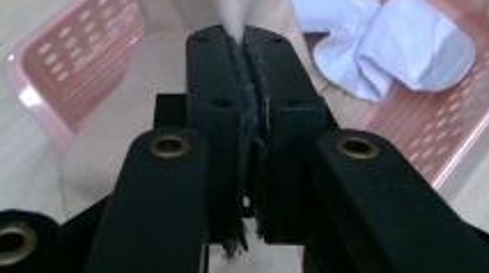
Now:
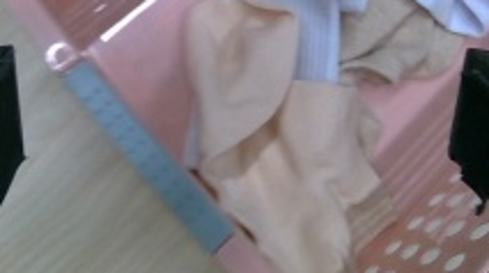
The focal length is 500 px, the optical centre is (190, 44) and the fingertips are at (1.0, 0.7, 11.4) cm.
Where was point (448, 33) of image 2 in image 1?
[356, 99]
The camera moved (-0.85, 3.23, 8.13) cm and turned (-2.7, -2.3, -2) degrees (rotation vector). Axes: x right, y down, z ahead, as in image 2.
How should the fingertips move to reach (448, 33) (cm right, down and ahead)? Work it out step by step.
Match in image 1: (356, 99)
Lens distortion: small
Without the rotation = (356, 99) rotated by (2.7, 2.3, 2) degrees = (376, 82)
Shift in x = 376 − 448 = -72 px
Pixels from centre = 376 − 190 = 186 px
Depth = (focal length × move right − pixels from centre × move ahead) / shift = (500 × (-0.85) − 186 × 8.13) / (-72) = (-425 − 1512.18) / (-72) = -1937.18 / (-72) = 26.9 cm
Right of the camera = (x − centre x) × depth / focal length = (448 − 190) × 26.9 / 500 = 13.9 cm
Down from the camera = (y − centre y) × depth / focal length = (33 − 44) × 26.9 / 500 = -0.6 cm
Offset = (right, down, depth) − fingertips = (13.9, -0.6, 26.9) − (1.0, 0.7, 11.4) = (12.9, -1.3, 15.5) cm
Would closing now pinch that exact spot? no
